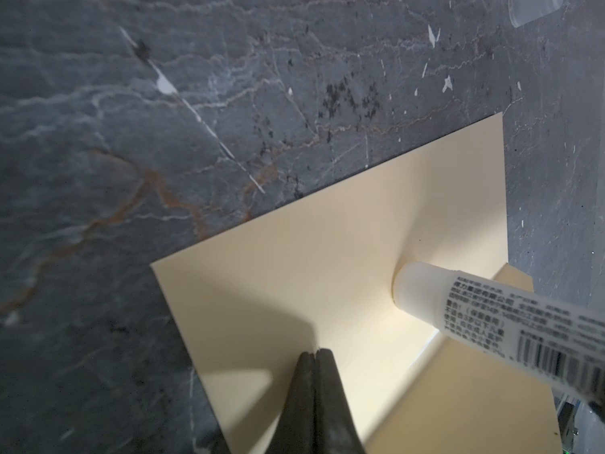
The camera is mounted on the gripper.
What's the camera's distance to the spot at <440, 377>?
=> 14.2 cm
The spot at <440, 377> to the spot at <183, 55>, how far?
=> 17.1 cm
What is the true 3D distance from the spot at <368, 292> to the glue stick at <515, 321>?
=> 5.0 cm
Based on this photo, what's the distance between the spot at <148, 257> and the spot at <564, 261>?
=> 44.6 cm
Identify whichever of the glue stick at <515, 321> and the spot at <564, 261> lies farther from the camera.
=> the spot at <564, 261>
